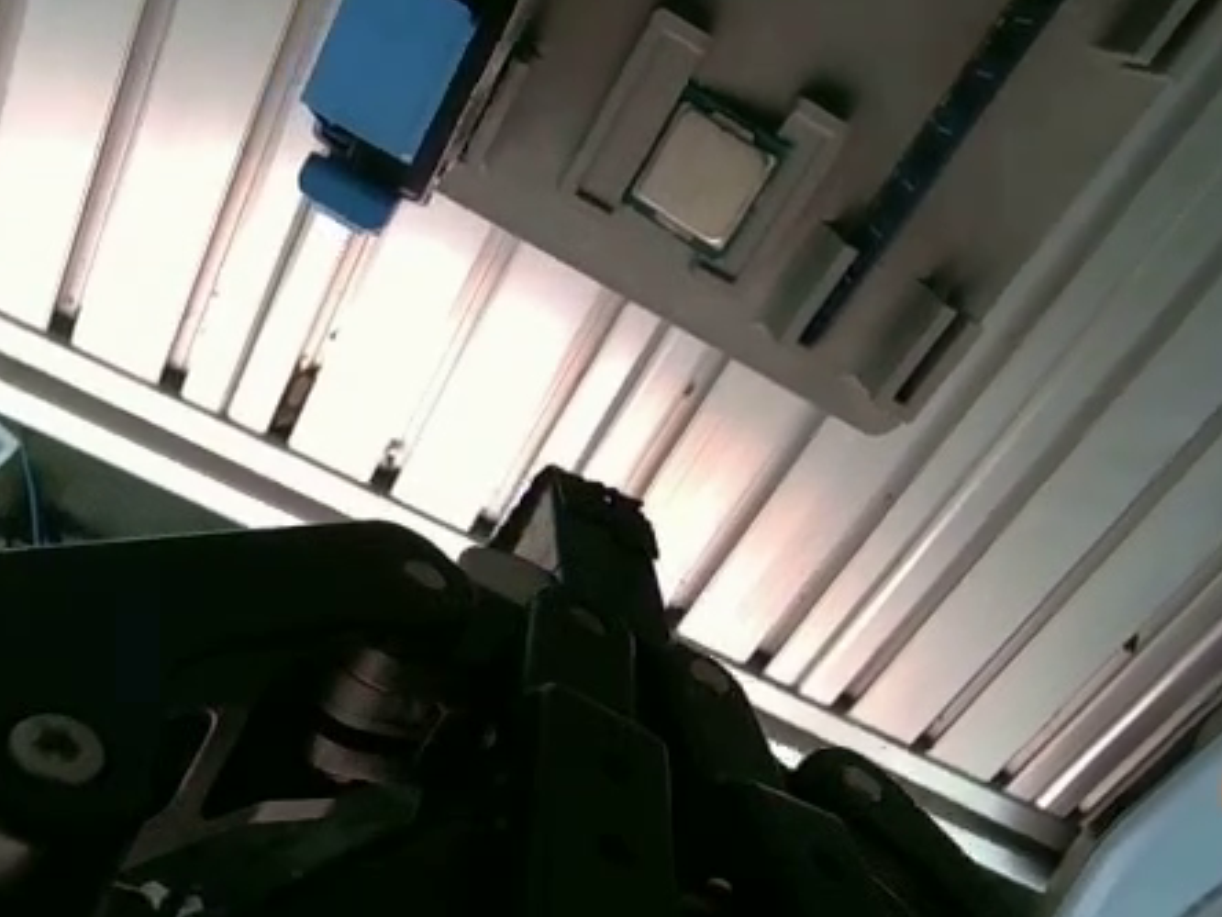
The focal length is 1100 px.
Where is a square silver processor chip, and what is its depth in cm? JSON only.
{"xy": [705, 174], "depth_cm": 31.7}
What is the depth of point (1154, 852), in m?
0.412
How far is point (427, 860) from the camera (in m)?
0.084
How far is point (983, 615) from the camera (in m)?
0.409
